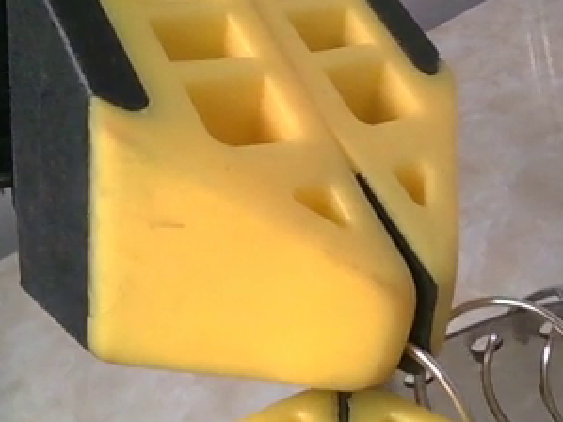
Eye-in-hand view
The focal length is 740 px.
(1) What distance is the surface at (17, 17) from the camera at? Tell me briefly.
Solution: Somewhere near 9.4 centimeters.
(2) Please report the distance between the lens and the surface at (151, 398). Answer in a sentence.
Solution: I'd estimate 51.7 centimeters.
(3) distance from camera to the surface at (193, 106)? Answer in a sentence.
Solution: It's 8.1 centimeters away.
(4) What's the distance from my viewpoint to the surface at (289, 97)? Tell me briefly.
Solution: 8.7 centimeters.
